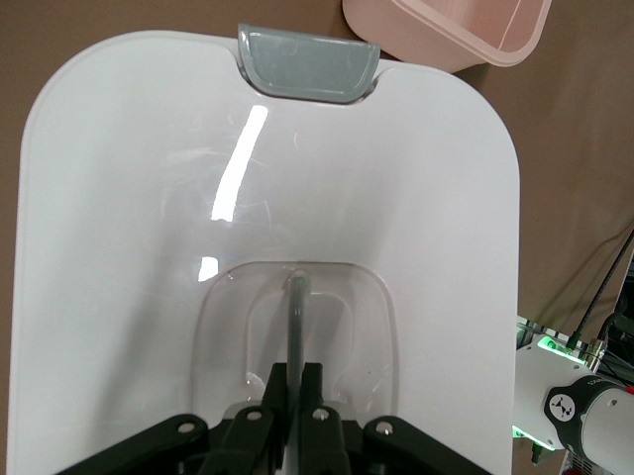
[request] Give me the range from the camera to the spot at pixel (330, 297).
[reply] Its depth is about 0.188 meters.
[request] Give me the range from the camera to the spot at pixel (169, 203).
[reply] Its depth is about 0.168 meters.
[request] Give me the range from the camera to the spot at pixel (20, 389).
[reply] Its depth is about 0.145 meters.
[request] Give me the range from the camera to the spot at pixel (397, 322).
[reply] Its depth is about 0.191 meters.
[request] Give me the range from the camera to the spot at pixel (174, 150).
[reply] Its depth is about 0.164 meters.
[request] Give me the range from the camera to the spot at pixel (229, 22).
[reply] Its depth is about 0.465 meters.
